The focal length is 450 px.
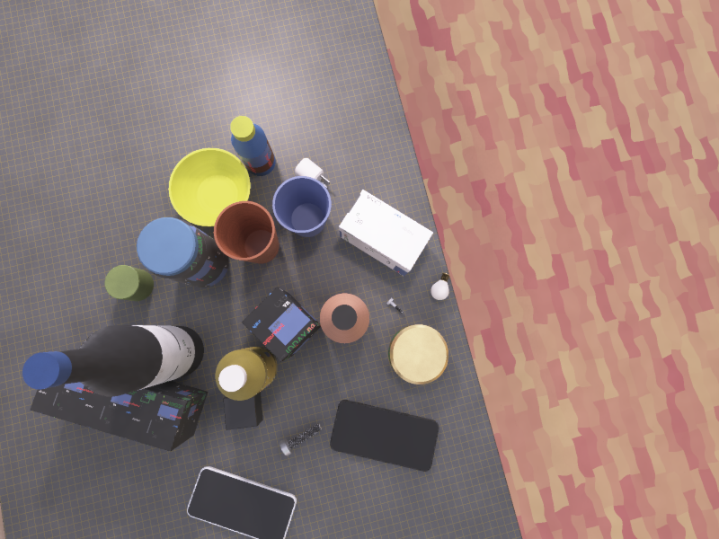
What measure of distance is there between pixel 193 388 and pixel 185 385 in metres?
0.01

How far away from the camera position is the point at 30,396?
2.154 ft

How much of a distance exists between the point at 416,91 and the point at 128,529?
159.9 centimetres

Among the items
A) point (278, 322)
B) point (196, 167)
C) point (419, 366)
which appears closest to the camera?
point (278, 322)

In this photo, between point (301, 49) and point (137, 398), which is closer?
point (137, 398)

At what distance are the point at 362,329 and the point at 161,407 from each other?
27.7 centimetres

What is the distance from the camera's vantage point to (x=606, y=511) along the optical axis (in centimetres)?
153.1

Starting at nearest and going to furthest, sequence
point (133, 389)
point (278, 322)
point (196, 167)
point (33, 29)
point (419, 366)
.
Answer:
1. point (133, 389)
2. point (278, 322)
3. point (419, 366)
4. point (196, 167)
5. point (33, 29)

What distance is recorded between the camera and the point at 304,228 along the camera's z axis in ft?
2.28

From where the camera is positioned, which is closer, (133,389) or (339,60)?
(133,389)

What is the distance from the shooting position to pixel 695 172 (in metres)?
1.70

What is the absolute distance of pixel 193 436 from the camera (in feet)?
2.15

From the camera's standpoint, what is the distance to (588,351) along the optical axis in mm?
1599

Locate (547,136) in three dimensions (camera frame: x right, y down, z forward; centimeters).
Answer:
(71.3, -50.6, 170.0)

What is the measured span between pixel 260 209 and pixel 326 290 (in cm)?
16.6

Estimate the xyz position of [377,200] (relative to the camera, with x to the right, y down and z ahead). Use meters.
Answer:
(0.026, -0.097, 0.631)

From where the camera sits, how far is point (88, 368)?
0.41 m

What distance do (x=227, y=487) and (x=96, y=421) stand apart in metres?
0.20

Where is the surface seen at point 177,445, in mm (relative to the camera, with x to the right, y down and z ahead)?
(-239, 231, 589)

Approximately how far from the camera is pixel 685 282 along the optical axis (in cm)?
163.9

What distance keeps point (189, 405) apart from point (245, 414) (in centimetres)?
7.6

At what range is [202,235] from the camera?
57.5 centimetres

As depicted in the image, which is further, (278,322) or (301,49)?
(301,49)
